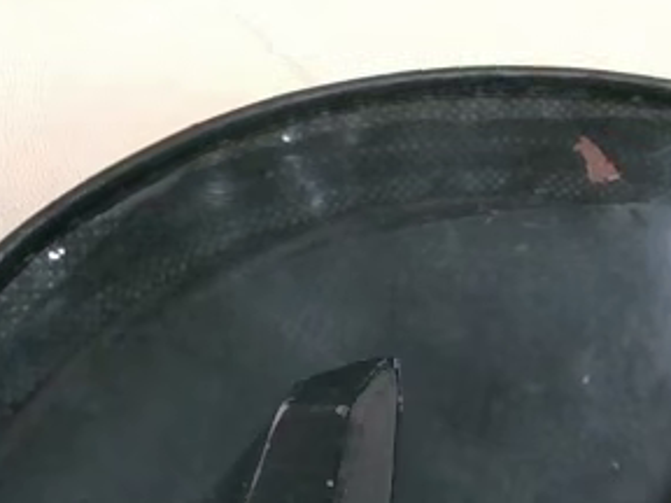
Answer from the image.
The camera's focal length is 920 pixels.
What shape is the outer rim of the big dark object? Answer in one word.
Curved
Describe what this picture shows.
A close view of a large dark object with a curved, textured rim and a small reddish patch on it, against a pale cream surface, with a dark angular piece poking in from the bottom.
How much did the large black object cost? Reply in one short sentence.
The photo doesn't show what it cost.
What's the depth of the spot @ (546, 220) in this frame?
0.123 m.
